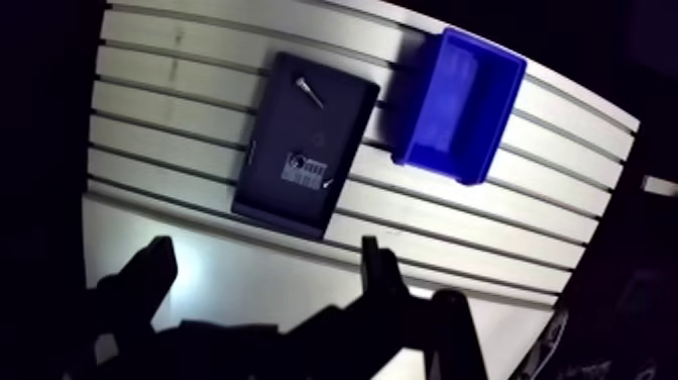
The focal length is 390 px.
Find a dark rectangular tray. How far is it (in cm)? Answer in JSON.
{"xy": [307, 134], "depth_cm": 47.1}
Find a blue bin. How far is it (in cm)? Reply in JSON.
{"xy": [448, 137], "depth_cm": 47.7}
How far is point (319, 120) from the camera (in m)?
0.466
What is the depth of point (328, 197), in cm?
50.0
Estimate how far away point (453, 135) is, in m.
0.476
